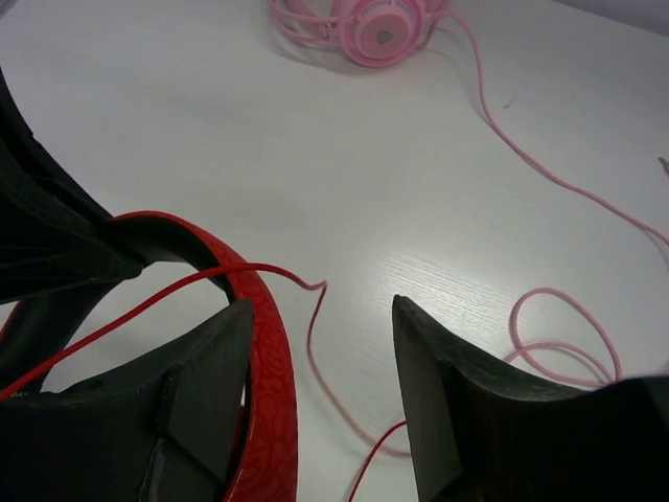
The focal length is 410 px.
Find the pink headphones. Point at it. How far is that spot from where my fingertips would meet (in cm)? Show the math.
Where the fingertips would meet: pixel (322, 307), depth: about 14.9 cm
Pink headphones: pixel (377, 31), depth: about 44.9 cm
Forward = object depth - fingertip depth = 44.9 - 14.9 = 30.0 cm
Right of the fingertips: about 5.0 cm
Down from the fingertips: about -26.2 cm
Straight-line distance = sqrt(forward^2 + right^2 + down^2) = sqrt(30.0^2 + 5.0^2 + (-26.2)^2) = 40.1 cm
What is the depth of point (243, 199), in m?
0.454
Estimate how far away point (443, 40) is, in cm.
52.5
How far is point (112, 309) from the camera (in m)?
0.416
